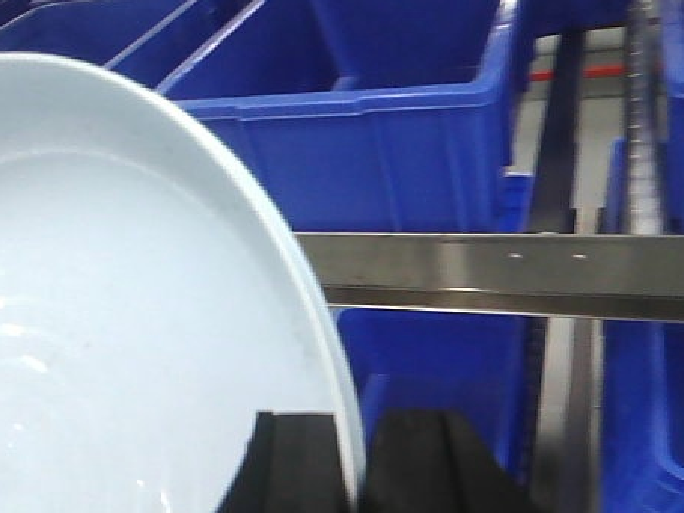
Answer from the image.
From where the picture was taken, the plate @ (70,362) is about 16cm away.
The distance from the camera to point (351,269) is 81cm.
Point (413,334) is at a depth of 126cm.
